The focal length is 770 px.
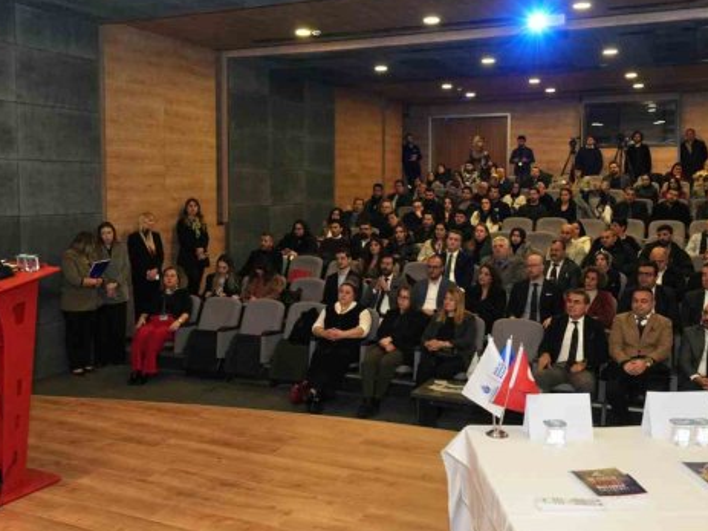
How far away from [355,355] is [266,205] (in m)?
5.20

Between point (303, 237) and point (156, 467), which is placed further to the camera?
point (303, 237)

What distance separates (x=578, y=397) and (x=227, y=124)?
26.3 feet

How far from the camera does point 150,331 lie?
269 inches

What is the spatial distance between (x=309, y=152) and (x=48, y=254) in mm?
5552

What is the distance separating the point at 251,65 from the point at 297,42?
1.04m

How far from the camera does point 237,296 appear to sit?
774 cm

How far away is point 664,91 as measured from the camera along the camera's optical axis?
15407 mm

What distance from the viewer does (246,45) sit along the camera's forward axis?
31.6 ft

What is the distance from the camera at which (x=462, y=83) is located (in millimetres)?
13745

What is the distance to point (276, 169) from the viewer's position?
11.3 m

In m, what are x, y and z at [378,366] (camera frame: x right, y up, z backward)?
(0.18, -0.76, -5.90)

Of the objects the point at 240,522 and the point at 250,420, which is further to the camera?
the point at 250,420

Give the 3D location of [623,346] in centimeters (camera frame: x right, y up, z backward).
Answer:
(190, -57, -551)

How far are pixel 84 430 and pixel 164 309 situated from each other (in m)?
2.39

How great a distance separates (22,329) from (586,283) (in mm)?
4364

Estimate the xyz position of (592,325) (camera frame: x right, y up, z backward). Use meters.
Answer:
(1.71, -0.43, -5.60)

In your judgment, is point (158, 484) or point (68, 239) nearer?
point (158, 484)

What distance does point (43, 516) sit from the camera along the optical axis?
12.1ft

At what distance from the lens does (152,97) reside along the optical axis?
872 centimetres

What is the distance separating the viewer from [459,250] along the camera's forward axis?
767 cm

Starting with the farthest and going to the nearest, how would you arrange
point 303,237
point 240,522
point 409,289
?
1. point 303,237
2. point 409,289
3. point 240,522

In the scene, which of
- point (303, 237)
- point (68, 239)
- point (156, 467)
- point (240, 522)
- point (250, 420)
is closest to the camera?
point (240, 522)
